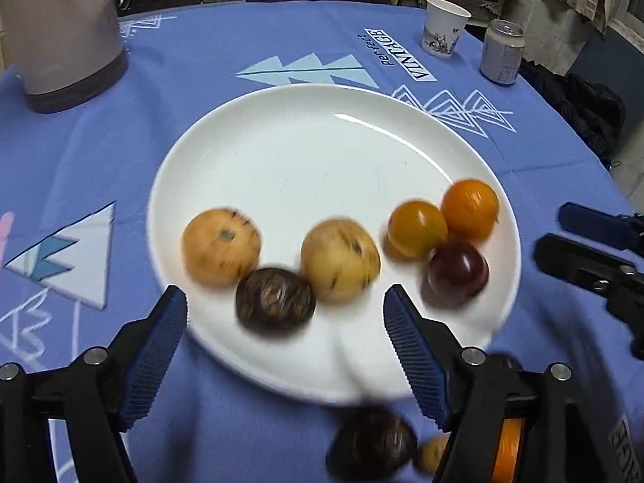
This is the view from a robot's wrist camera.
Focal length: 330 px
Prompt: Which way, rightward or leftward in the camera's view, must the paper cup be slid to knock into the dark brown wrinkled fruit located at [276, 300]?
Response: leftward

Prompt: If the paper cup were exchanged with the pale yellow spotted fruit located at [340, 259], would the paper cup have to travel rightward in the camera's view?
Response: no

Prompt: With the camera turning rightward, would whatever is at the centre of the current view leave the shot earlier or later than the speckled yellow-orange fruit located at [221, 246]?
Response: later

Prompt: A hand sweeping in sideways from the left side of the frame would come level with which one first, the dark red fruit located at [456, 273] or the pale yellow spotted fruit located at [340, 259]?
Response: the pale yellow spotted fruit

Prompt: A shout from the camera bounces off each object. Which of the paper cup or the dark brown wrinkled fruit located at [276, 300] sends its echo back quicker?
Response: the dark brown wrinkled fruit

